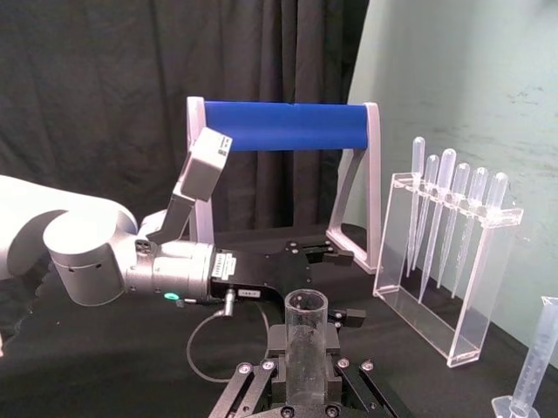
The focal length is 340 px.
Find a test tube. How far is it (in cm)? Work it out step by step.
Pixel: (305, 304)
Edges: (287, 347), (324, 347)
Size in the image = 324 - 287 = 37 px
Physical size: about 1.6 cm
Distance = focal length * physical size / size in the image = 340 * 1.6 / 37 = 14.7 cm
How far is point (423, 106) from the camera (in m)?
0.98
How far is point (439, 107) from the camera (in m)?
0.92
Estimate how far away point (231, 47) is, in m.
1.04
